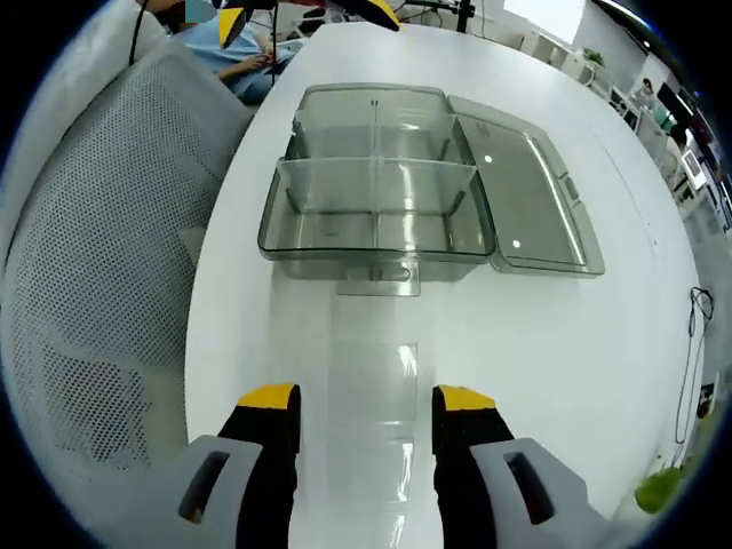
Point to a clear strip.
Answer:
(395, 379)

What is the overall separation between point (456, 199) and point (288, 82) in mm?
288

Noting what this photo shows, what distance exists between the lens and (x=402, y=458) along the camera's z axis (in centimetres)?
11.3

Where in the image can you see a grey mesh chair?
(104, 287)

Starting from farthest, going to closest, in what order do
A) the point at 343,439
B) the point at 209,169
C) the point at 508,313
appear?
the point at 209,169 > the point at 508,313 > the point at 343,439

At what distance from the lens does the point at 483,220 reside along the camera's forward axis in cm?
11.5

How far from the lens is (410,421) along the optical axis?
0.121 metres

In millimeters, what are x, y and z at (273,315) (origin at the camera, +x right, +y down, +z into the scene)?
(-57, 22, 141)

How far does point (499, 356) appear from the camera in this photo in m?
0.131

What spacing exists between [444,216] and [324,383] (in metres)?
0.134

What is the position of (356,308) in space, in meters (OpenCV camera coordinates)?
(-0.006, 0.017, 0.142)

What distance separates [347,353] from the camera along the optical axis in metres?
0.134

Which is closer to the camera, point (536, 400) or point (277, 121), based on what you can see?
point (536, 400)

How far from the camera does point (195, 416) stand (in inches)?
4.61

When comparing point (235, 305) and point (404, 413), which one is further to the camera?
point (235, 305)

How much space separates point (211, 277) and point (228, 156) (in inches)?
5.81

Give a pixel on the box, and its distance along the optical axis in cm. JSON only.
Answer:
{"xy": [378, 206], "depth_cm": 16.1}

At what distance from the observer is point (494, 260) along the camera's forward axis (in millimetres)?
112

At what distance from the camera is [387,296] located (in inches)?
5.69

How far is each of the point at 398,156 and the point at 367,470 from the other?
0.743 ft
